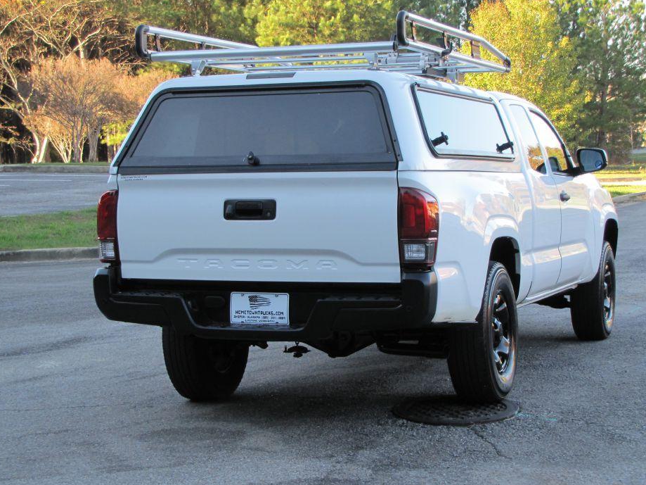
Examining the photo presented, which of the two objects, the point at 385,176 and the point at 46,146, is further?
the point at 46,146

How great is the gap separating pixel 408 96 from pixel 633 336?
13.1ft

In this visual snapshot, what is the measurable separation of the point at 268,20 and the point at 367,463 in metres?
44.5

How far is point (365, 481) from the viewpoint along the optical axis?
4.56m

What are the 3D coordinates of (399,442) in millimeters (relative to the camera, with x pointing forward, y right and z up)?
(5227, 409, -1066)

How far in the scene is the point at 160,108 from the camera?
5768 mm

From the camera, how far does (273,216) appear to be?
5.29 m

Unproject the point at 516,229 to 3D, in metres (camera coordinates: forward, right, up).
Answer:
(6.26, 1.24, 0.08)

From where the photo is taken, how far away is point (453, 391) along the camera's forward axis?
6.44 metres

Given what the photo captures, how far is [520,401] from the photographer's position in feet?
20.0

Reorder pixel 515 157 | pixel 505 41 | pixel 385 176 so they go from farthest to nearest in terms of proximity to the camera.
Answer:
pixel 505 41 → pixel 515 157 → pixel 385 176

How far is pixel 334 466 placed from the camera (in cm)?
483

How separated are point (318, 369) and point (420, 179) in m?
2.65

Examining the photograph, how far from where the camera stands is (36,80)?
42254mm

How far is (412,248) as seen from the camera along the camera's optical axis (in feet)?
16.6

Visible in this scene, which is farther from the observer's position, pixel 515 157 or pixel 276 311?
pixel 515 157

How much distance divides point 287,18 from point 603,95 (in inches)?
619

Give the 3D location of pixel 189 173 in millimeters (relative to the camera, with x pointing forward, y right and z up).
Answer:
(5449, -740, 382)

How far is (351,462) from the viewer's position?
4882 mm

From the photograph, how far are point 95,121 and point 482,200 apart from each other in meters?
40.5

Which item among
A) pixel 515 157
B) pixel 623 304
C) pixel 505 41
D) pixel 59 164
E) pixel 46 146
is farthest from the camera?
pixel 46 146

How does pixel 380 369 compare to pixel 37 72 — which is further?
pixel 37 72

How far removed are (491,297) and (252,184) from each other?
1550 mm
